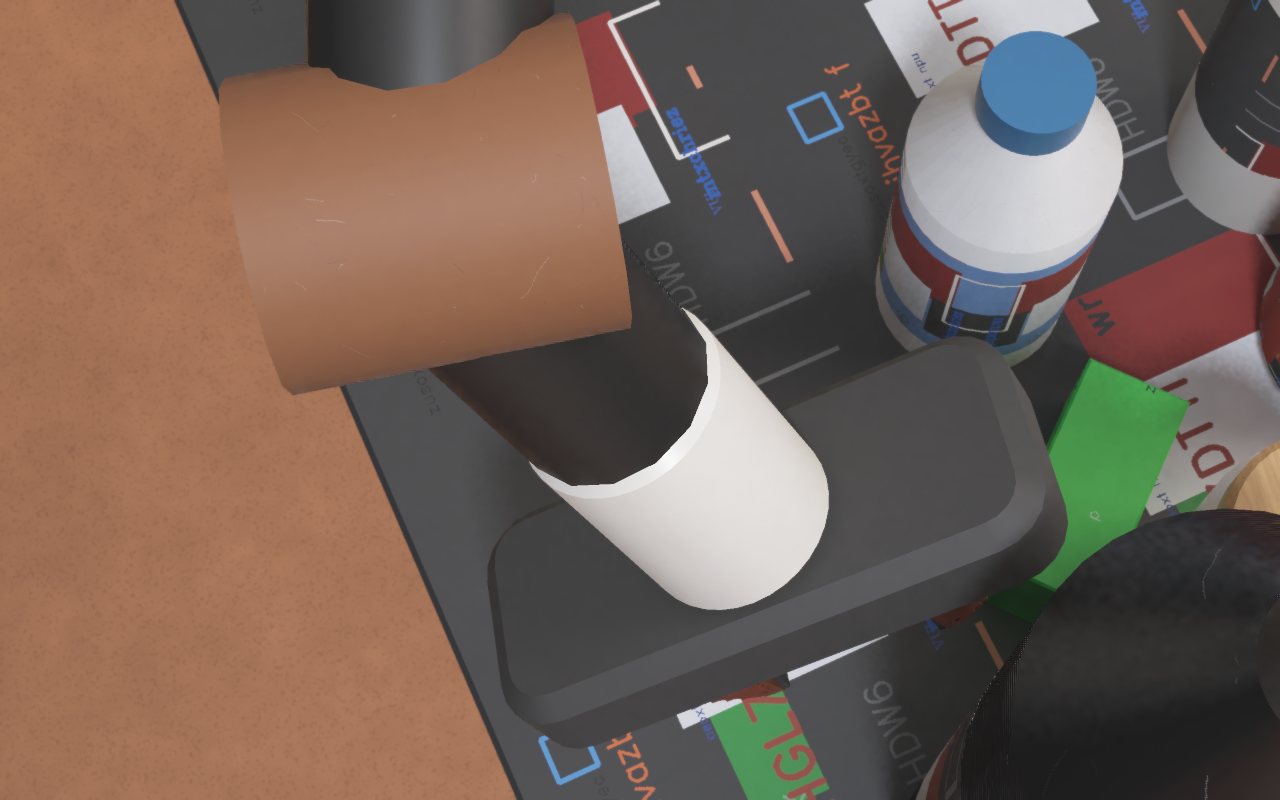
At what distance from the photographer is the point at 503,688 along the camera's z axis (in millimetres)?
476

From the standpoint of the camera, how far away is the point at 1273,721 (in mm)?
322

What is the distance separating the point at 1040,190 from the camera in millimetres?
549

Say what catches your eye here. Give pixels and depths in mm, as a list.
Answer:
- box (1100, 471): 598 mm

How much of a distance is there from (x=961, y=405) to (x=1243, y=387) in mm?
233

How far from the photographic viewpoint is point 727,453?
411mm

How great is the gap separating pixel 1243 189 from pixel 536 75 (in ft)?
1.209

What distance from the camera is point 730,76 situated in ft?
2.264

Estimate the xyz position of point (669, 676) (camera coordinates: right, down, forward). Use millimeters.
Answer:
(7, 62, 457)

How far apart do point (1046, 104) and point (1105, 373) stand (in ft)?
0.361

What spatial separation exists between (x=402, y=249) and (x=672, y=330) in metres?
0.075

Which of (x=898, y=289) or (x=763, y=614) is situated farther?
(x=898, y=289)

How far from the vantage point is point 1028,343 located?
0.638 m

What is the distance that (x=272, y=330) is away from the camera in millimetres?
338

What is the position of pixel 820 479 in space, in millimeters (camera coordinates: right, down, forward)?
(40, 17, 449)

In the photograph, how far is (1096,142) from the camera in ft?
1.818

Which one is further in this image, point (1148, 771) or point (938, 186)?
point (938, 186)
